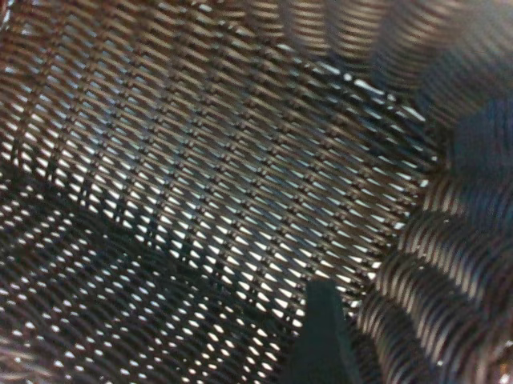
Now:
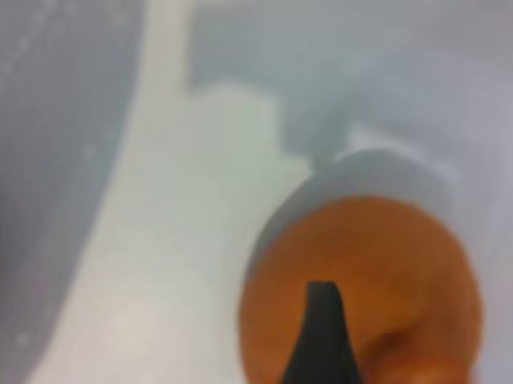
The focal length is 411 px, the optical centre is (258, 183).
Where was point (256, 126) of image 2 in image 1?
out of view
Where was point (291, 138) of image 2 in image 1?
out of view
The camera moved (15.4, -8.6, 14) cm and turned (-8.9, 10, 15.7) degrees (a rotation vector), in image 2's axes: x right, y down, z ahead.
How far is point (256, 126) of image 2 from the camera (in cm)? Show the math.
Match in image 1: out of view, so can't triangulate
Estimated depth ≈ 18.6 cm
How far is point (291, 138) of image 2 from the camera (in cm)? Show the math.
Match in image 1: out of view, so can't triangulate
Estimated depth ≈ 18.9 cm
